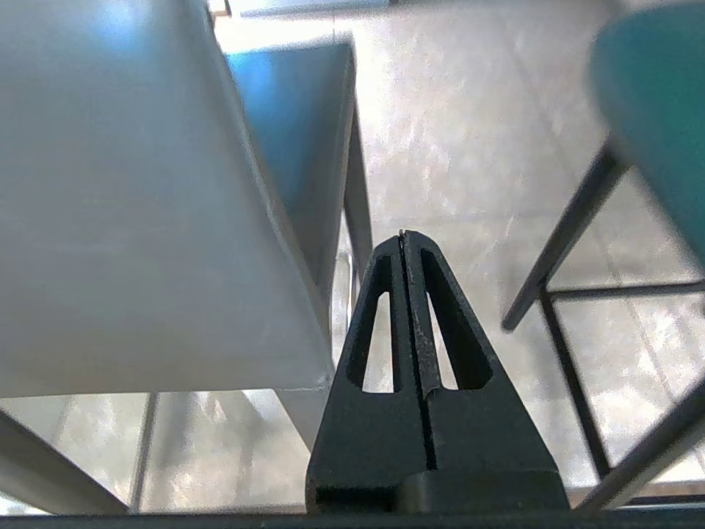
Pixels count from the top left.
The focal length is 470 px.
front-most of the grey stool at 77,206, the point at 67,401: the grey stool at 77,206
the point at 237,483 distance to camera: 815 mm
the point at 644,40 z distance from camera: 425 mm
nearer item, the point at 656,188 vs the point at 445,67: the point at 656,188
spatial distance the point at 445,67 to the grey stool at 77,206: 1578 mm
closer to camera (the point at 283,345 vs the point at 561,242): the point at 283,345
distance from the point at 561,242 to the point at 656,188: 313 mm
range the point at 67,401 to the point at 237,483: 396 mm
